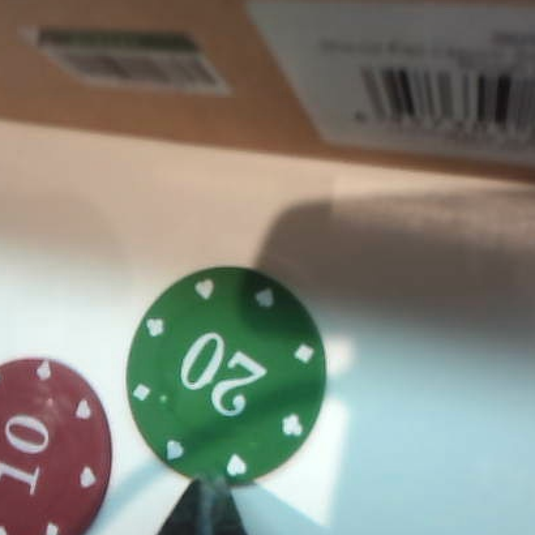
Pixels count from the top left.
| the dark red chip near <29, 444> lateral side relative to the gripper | left |
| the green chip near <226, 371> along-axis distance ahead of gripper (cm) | 1.9 |
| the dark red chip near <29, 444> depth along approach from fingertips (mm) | 18 |
